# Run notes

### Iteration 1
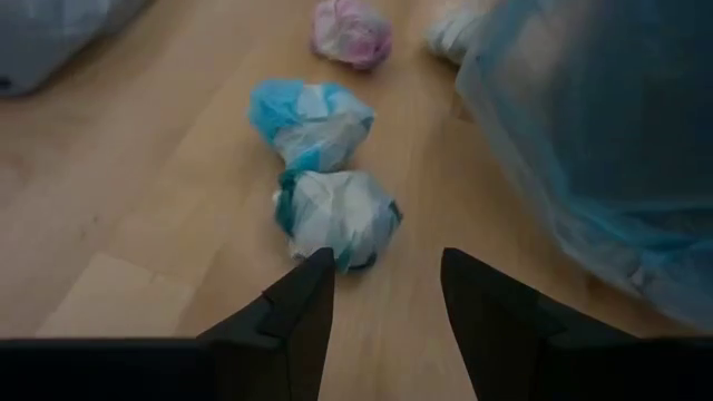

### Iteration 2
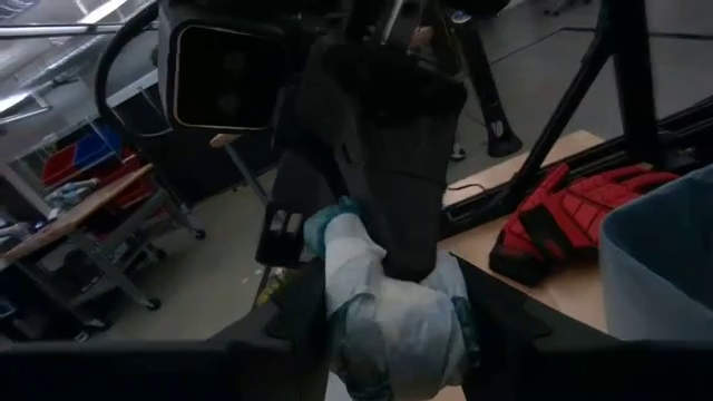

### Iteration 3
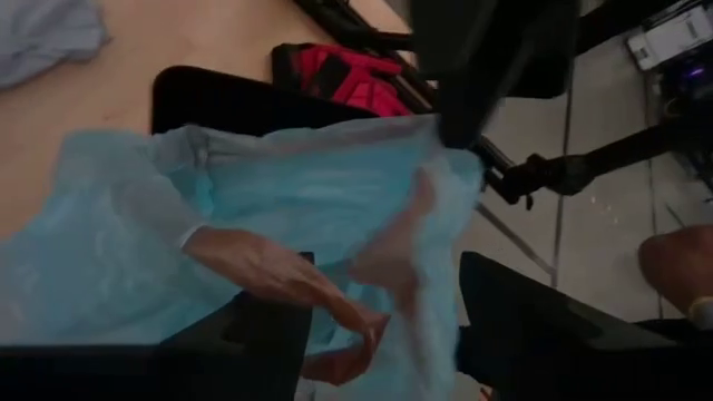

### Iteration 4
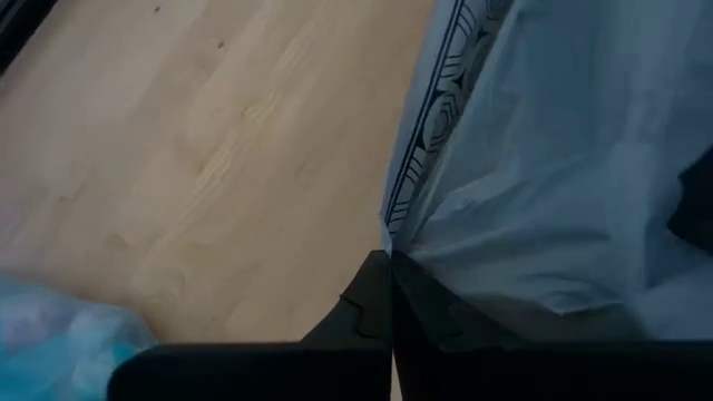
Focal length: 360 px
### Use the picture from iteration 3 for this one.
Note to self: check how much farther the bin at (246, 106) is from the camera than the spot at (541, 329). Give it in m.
0.197

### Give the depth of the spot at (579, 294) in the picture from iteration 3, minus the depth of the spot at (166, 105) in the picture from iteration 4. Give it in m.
2.256

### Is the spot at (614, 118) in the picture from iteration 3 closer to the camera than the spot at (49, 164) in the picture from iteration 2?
Yes

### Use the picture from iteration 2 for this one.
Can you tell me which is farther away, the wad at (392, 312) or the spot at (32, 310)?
spot at (32, 310)

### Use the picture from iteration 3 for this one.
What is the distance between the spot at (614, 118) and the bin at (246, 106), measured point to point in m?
4.509

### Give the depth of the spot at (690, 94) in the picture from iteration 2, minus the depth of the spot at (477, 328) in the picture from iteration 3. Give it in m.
2.107

